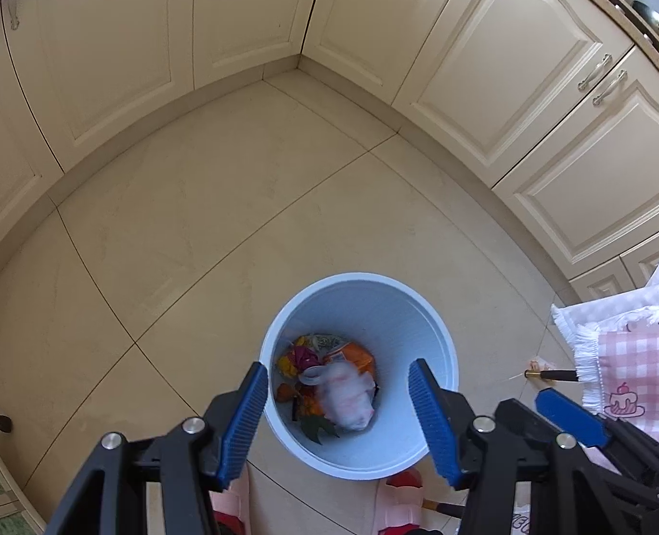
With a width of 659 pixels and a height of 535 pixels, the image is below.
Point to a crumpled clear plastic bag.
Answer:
(346, 395)

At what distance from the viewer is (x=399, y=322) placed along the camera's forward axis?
41.9cm

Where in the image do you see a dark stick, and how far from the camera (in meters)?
(550, 376), 0.587 meters

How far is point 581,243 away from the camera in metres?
0.65

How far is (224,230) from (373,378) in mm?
442

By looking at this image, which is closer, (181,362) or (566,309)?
(566,309)

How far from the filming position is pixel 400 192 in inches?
31.69

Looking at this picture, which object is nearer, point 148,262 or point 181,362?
point 181,362

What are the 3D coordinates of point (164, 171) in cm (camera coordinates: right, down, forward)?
(-42.5, -25.6, 65.7)

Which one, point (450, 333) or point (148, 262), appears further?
point (450, 333)

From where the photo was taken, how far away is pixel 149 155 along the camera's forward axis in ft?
2.19

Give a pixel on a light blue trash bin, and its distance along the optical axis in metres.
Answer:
(425, 317), 0.370 metres

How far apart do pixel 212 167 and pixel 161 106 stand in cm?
26.4

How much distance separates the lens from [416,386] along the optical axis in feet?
0.34

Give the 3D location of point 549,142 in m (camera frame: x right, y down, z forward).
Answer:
(0.565, -0.344, 0.565)

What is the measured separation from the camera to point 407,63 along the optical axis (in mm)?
699

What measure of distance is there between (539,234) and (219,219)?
907mm

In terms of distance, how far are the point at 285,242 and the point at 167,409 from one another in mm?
432

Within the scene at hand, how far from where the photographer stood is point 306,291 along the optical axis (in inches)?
13.20

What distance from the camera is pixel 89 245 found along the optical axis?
21.03 inches
